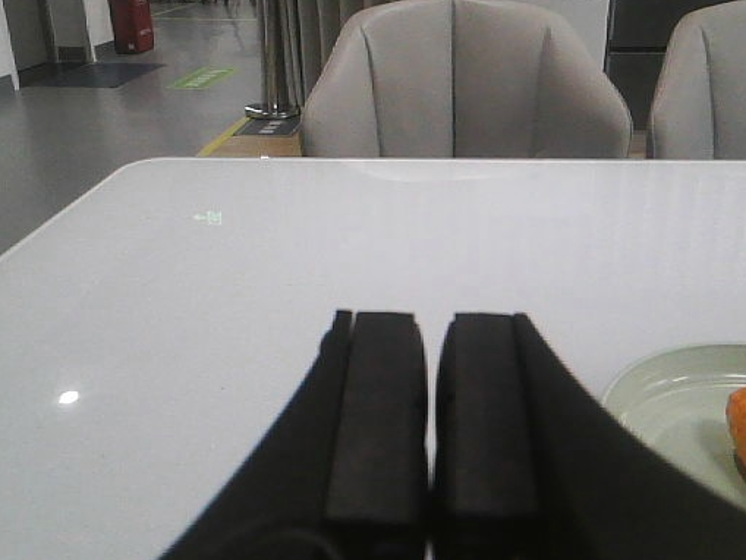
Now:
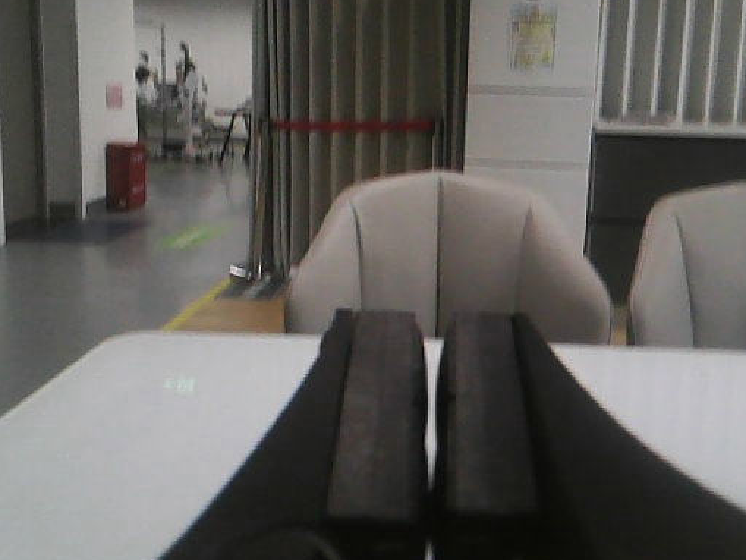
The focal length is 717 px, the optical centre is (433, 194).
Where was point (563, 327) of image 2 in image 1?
[580, 145]
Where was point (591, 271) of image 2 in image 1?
[611, 90]
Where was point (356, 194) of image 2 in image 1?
[366, 18]
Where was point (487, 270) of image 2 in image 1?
[503, 92]
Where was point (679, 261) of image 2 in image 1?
[703, 76]
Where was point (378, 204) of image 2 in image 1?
[390, 26]
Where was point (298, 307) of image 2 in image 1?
[313, 134]
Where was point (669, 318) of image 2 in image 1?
[690, 131]
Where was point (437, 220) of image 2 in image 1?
[451, 42]
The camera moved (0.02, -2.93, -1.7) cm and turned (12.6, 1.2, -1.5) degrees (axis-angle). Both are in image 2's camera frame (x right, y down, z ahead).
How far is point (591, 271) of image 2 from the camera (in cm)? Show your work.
In image 1: (611, 90)
Lens distortion: small
Corrected for the turn = (611, 90) rotated by (-12.6, -1.2, 1.5) degrees = (595, 253)
Disparity in y = 253 - 271 = -18 px
Pixels from centre = 253 - 194 = 59 px
Depth = (focal length · move down - pixels from centre · move ahead) / disparity = (717 · (-2.93) - 59 · (-1.7)) / (-18) = (-2100.81 - (-100.3)) / (-18) = -2000.51 / (-18) = 111.1 cm
